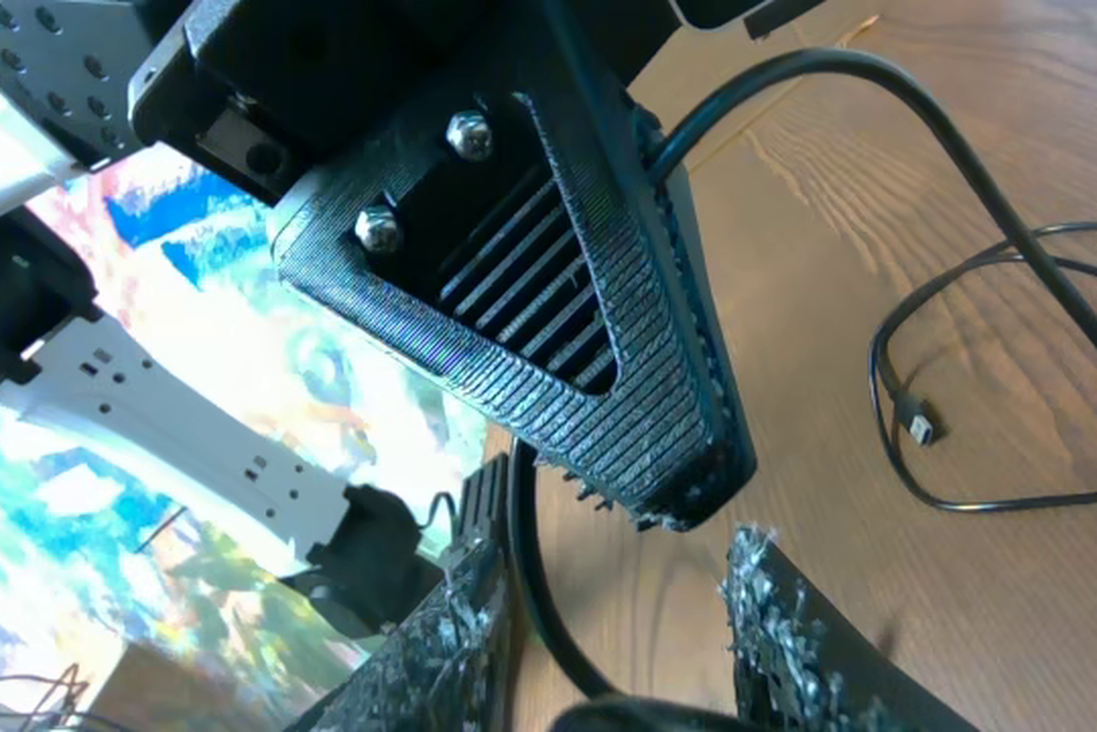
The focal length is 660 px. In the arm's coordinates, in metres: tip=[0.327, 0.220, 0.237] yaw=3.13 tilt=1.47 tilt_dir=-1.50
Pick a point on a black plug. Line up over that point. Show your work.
Black plug: at (917, 417)
Where the gripper would land: below the picture
Error right in the picture ≈ 0.044 m
Error up in the picture ≈ 0.239 m
Picture right, in the arm's axes = (cos(yaw), sin(yaw)) = (cos(3.13), sin(3.13)) = (-1.000, 0.012)
Picture up, in the arm's axes = (-sin(yaw), cos(yaw)) = (-0.012, -1.000)
Move = error right × picture right + error up × picture up = 0.044 × (-1.000, 0.012) + 0.239 × (-0.012, -1.000) = (-0.047, -0.238) m
Goal = tip + move = (0.327, 0.220) + (-0.047, -0.238) = (0.280, -0.018) m
Distance to move = √((-0.047)² + (-0.238)²) = 0.243 m
Already lined up (within 0.02 m)? 0.243 ≥ 0.02, so no
